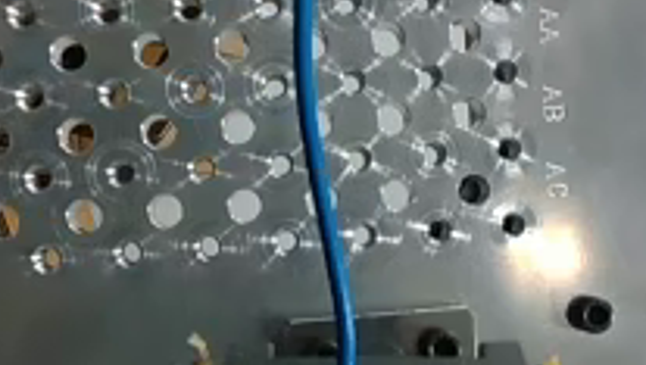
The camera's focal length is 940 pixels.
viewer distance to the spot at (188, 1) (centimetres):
24.4
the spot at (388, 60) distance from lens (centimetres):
24.6
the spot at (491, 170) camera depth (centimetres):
24.7
